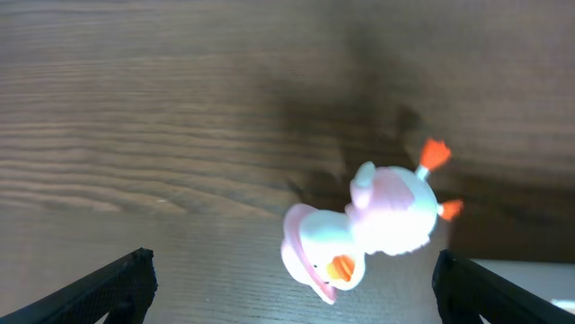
Query: Distance, the surface at 463,101 to the surface at 446,140 (centimetres)?
Result: Roughly 3.4 cm
Query: From where this photo was taken, how far away is the surface at 73,150 (centimetres)?
Result: Roughly 26.6 cm
Query: What's the camera depth reading for the surface at 463,101 (centimetres)?
Result: Roughly 22.5 cm
Query: how far away is the surface at 275,285 from the camera in this shot
Use centimetres.
Result: Roughly 22.3 cm
Query: please estimate depth for the surface at 446,140
Use centimetres.
Result: Roughly 22.2 cm
Query: is the surface at 561,56 further away than 50 cm from cam
Answer yes or no.
Result: No
Query: Depth reading at the surface at 272,131 (centimetres)?
Result: Roughly 24.2 cm
